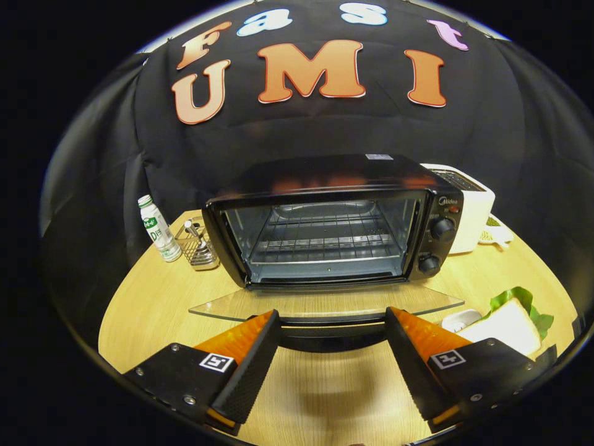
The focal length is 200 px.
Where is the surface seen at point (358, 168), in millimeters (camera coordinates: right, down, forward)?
(88, -93, 280)

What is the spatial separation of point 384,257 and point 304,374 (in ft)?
0.77

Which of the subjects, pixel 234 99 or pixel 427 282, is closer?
pixel 427 282

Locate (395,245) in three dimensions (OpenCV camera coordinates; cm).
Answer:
(16.1, 4.2, 30.3)

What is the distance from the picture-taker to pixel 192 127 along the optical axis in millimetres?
667

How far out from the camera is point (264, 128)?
0.63 meters

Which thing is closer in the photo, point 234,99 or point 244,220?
point 244,220

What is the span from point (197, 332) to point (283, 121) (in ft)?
2.29

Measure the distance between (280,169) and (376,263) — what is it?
0.767ft

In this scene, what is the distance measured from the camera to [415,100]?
1.575ft

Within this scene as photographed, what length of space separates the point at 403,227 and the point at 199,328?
37.9cm

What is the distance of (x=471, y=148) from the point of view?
524 millimetres

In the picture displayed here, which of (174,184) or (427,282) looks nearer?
(427,282)

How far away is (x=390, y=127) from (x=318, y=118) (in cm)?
24.1

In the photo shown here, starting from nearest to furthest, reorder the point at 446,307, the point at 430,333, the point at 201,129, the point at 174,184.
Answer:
1. the point at 430,333
2. the point at 446,307
3. the point at 201,129
4. the point at 174,184

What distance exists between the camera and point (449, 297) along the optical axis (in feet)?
0.82

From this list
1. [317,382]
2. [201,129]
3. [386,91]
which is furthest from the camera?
[201,129]

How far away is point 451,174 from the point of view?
366 millimetres

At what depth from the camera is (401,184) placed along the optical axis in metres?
0.21

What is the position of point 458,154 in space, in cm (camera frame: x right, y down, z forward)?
(60.4, -31.9, 55.4)

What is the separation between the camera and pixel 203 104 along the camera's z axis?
0.59 m

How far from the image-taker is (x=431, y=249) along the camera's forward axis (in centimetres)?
23.8

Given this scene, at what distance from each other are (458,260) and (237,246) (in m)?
0.42
